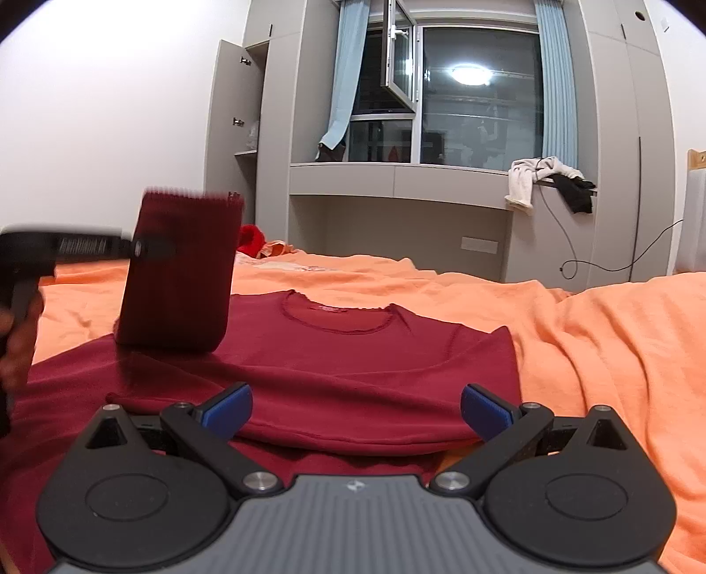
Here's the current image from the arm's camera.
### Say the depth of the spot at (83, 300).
Approximately 17.8 inches.

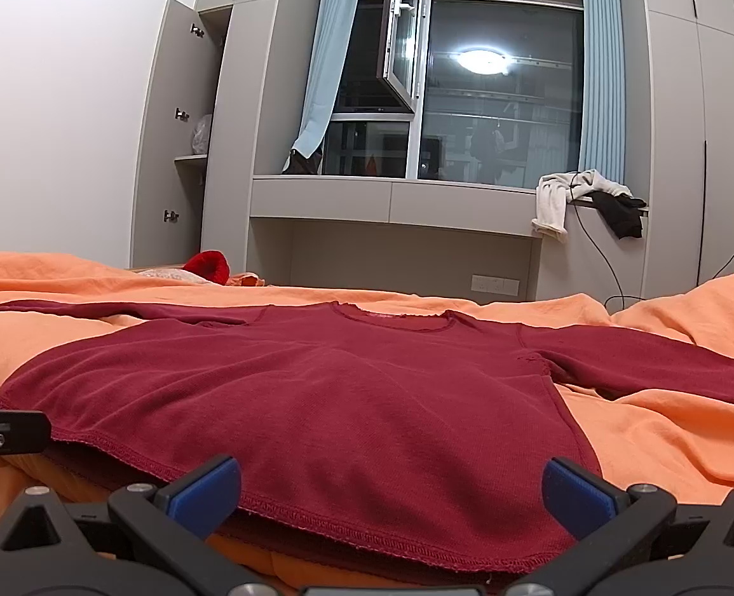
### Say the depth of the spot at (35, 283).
Approximately 26.7 inches.

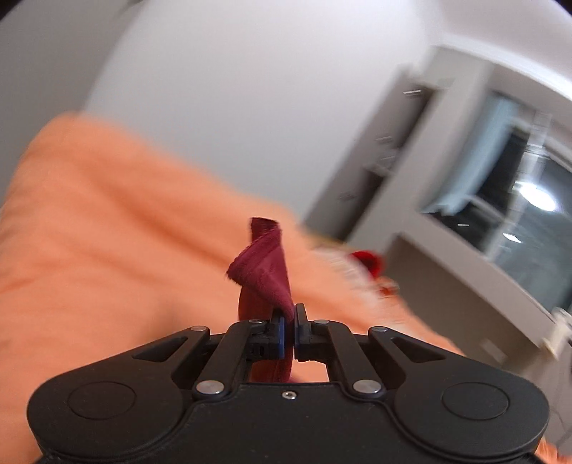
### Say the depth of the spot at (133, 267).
Approximately 9.6 inches.

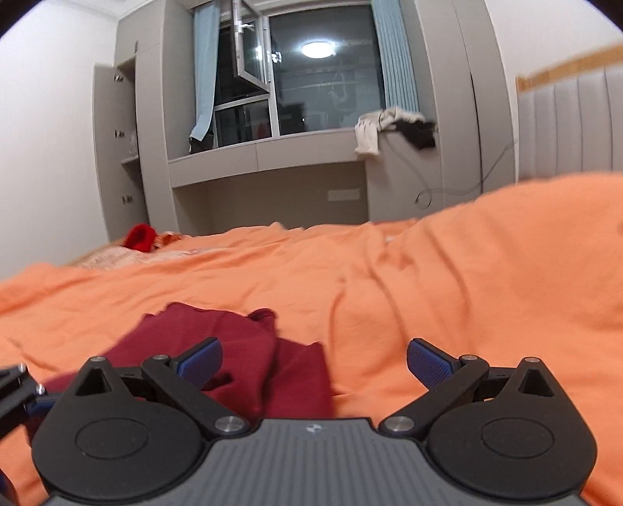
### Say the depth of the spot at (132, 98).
Approximately 72.4 inches.

